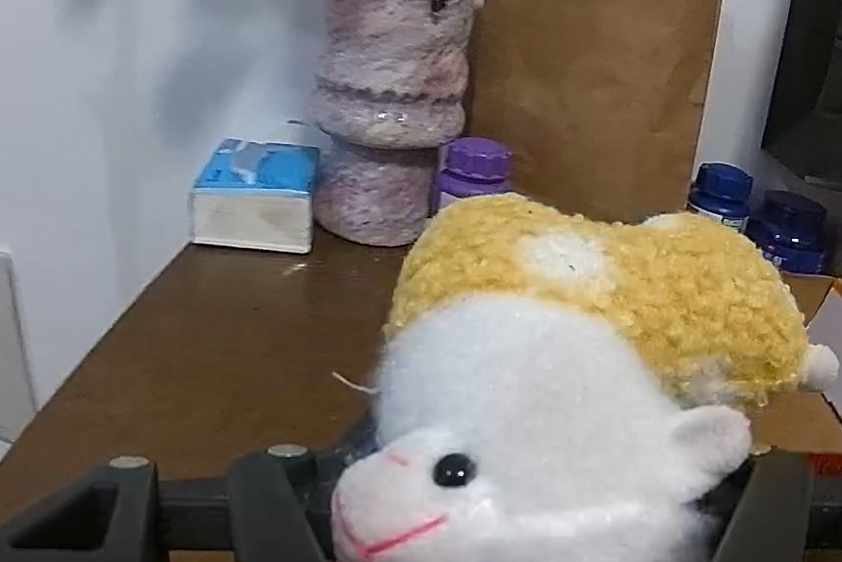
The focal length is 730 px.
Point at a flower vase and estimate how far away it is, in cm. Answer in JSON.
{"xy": [399, 23], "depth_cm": 53.4}
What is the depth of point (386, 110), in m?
0.561
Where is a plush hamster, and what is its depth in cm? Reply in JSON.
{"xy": [686, 288], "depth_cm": 14.2}
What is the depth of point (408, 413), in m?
0.112
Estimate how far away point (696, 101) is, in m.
0.620
